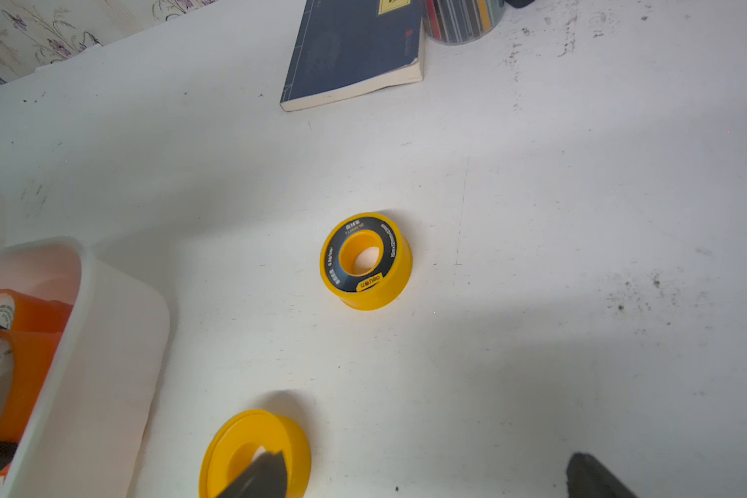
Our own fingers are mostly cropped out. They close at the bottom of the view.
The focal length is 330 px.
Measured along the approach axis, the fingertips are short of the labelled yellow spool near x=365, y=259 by 5.3 in.
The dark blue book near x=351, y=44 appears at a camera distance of 11.7 in.
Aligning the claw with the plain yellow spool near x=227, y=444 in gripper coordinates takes 4.2 in to the left and 2.7 in down.
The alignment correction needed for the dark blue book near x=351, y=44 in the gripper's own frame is 2.4 in to the left and 5.2 in up.
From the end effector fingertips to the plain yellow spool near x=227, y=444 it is 5.6 in.
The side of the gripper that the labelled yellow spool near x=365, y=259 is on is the left.
